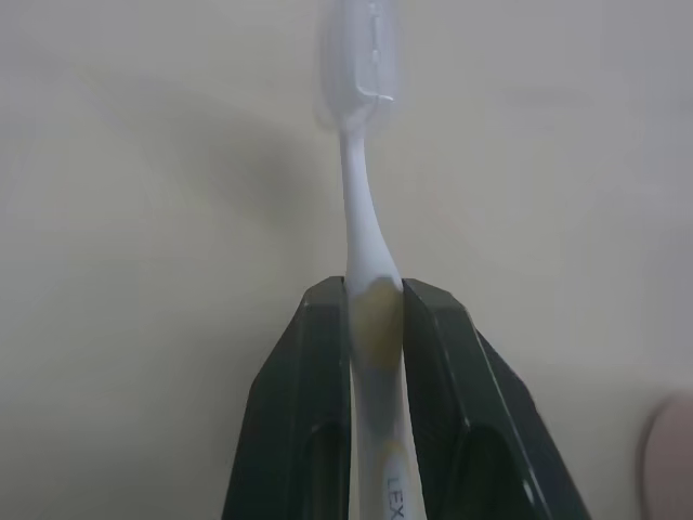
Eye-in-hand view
depth at the spot at pixel (373, 382): 87 mm
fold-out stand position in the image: fold-out stand not found
toothbrush in view: yep
